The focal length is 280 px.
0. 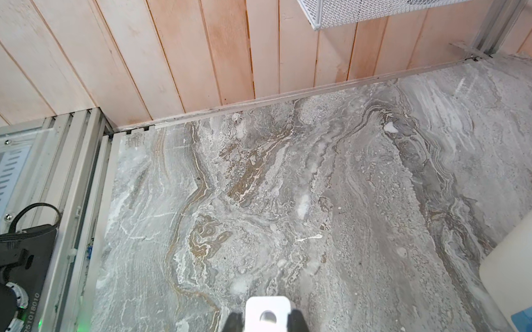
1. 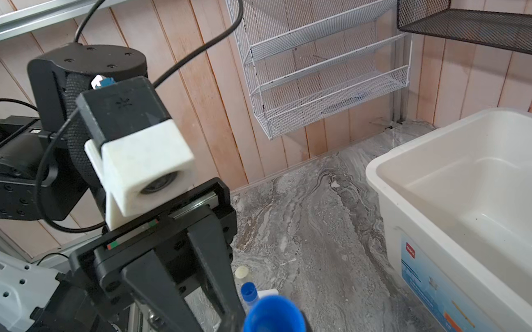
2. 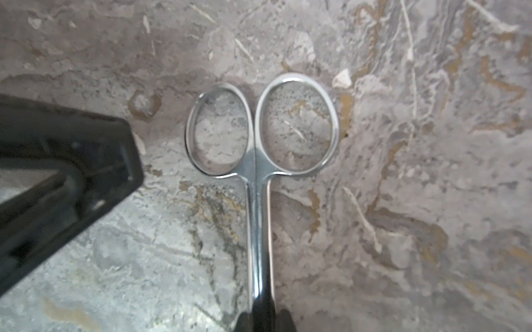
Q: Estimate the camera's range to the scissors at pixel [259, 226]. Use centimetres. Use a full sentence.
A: The distance between the lens and the scissors at pixel [259, 226] is 9.7cm.
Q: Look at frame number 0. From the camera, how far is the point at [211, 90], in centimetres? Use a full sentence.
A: The estimated depth of the point at [211, 90] from the camera is 50.6cm.
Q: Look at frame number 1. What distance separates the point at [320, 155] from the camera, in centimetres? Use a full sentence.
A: Along the camera's viewing axis, the point at [320, 155] is 79.1cm out.
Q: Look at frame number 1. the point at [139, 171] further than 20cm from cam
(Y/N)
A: N
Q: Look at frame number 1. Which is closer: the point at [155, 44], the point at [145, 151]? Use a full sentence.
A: Of the point at [155, 44] and the point at [145, 151], nearest the camera position is the point at [145, 151].
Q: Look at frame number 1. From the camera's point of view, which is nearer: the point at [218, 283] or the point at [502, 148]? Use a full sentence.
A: For the point at [218, 283] versus the point at [502, 148], closer to the camera is the point at [218, 283].
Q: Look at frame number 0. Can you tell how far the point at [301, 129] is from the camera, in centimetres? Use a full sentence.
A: The point at [301, 129] appears at a camera distance of 41.1cm.
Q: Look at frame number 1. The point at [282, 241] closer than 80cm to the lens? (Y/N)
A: Y
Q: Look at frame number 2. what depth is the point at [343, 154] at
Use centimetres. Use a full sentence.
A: Looking through the camera, the point at [343, 154] is about 9.3cm away.
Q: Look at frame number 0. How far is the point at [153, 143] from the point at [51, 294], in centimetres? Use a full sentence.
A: The straight-line distance between the point at [153, 143] and the point at [51, 294] is 21.2cm.
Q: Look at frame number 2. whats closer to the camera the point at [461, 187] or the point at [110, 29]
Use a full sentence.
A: Measured from the camera, the closer of the point at [461, 187] and the point at [110, 29] is the point at [461, 187].
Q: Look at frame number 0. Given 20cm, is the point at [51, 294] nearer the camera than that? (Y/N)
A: N
